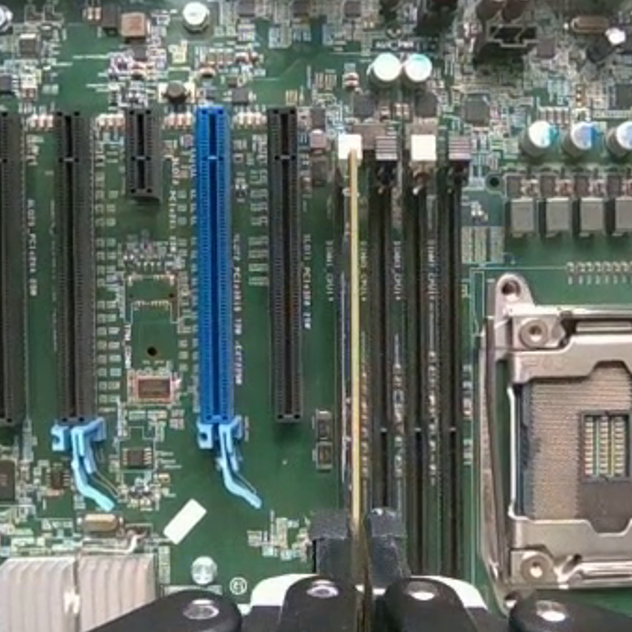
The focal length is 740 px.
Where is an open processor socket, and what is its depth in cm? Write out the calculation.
Pixel: (608, 447)
Opposite edges: (608, 307), (608, 588)
Apparent size = 588 − 307 = 281 px
Actual size ≈ 8.4 cm
Distance from the camera = focal length × actual size ÷ apparent size = 740 × 8.4 ÷ 281 = 22.1 cm
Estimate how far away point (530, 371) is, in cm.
21.6
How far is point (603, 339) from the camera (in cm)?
21.7
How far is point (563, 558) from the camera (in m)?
0.219
